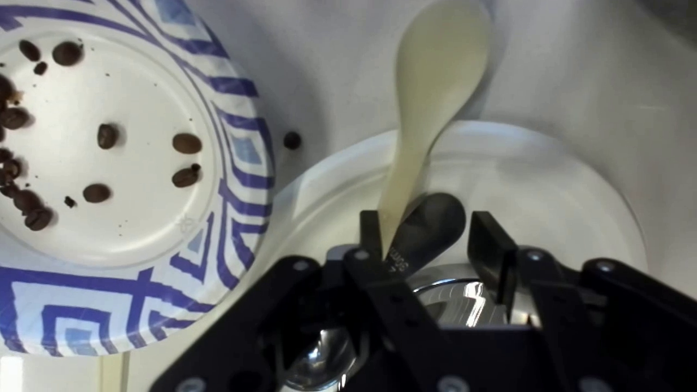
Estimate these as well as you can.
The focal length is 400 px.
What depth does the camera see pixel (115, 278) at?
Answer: ~171mm
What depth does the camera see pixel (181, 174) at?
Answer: ~168mm
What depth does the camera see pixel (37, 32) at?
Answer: ~147mm
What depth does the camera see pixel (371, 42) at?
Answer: ~164mm
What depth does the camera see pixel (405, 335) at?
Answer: ~84mm
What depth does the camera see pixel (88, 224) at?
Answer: ~173mm
